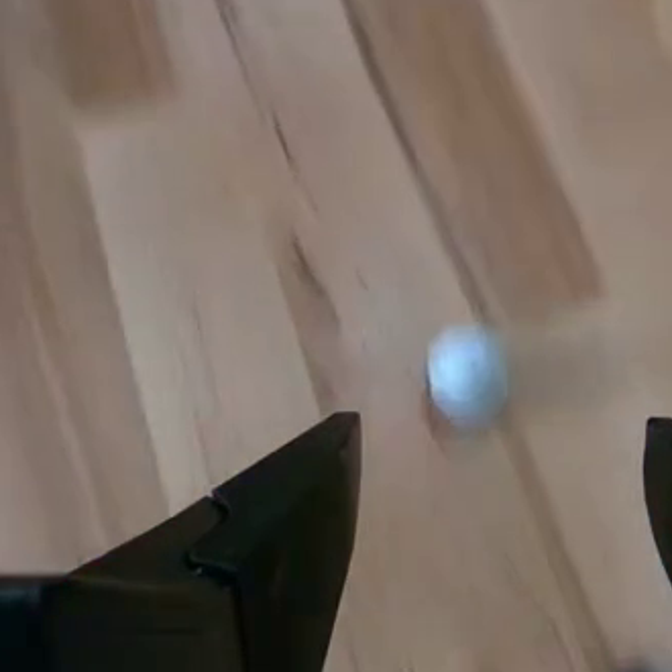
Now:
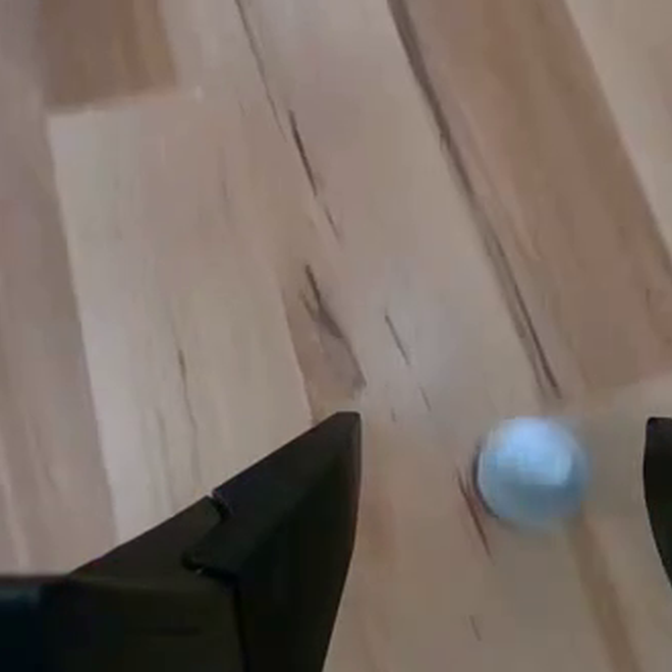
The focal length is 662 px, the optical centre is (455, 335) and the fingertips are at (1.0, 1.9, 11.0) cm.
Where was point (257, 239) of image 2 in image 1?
[253, 221]
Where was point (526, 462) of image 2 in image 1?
[467, 376]
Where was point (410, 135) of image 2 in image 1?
[371, 131]
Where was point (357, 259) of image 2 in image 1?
[333, 233]
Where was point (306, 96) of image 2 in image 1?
[286, 102]
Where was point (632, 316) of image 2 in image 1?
[548, 267]
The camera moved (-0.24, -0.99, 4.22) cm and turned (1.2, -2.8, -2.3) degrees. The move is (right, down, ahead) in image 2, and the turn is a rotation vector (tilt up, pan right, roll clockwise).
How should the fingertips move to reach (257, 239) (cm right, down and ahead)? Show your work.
In image 1: (253, 221)
Lens distortion: small
Corrected for the turn = (253, 221) rotated by (-1.2, 2.8, 2.3) degrees = (293, 229)
Parallax in x = 293 - 257 = 36 px
Pixels from centre = 293 - 455 = -162 px
Depth = (focal length * move right - pixels from centre * move ahead) / parallax = (662 * (-0.24) - (-162) * 4.22) / 36 = (-158.88 - (-683.64)) / 36 = 524.76 / 36 = 14.6 cm
Right of the camera = (x - centre x) * depth / focal length = (257 - 455) * 14.6 / 662 = -4.4 cm
Down from the camera = (y - centre y) * depth / focal length = (239 - 335) * 14.6 / 662 = -2.1 cm
From the fingertips = (right, down, depth) - fingertips = (-4.4, -2.1, 14.6) - (1.0, 1.9, 11.0) = (-5.4, -4.0, 3.6) cm
Would the fingertips close on that exact spot? no
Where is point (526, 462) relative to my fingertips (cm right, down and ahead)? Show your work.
In image 1: (467, 376)
Lens distortion: small
Corrected for the turn = (467, 376) rotated by (-1.2, 2.8, 2.3) degrees = (498, 391)
Parallax in y = 391 - 462 = -71 px
Pixels from centre = 391 - 335 = 56 px
Depth = (focal length * move down - pixels from centre * move ahead) / parallax = (662 * (-0.99) - 56 * 4.22) / (-71) = (-655.38 - 236.32) / (-71) = -891.7 / (-71) = 12.6 cm
Right of the camera = (x - centre x) * depth / focal length = (526 - 455) * 12.6 / 662 = 1.4 cm
Down from the camera = (y - centre y) * depth / focal length = (462 - 335) * 12.6 / 662 = 2.4 cm
From the fingertips = (right, down, depth) - fingertips = (1.4, 2.4, 12.6) - (1.0, 1.9, 11.0) = (0.4, 0.5, 1.6) cm
Would the fingertips close on that exact spot? maybe
